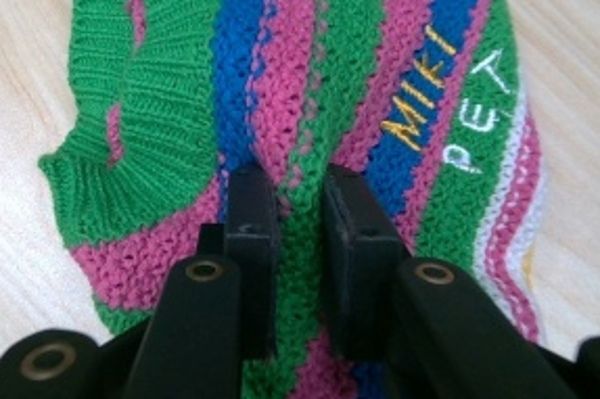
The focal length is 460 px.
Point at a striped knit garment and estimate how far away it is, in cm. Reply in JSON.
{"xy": [293, 40], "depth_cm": 10.1}
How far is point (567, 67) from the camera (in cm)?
15.2
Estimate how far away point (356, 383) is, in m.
0.09
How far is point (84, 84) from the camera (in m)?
0.14
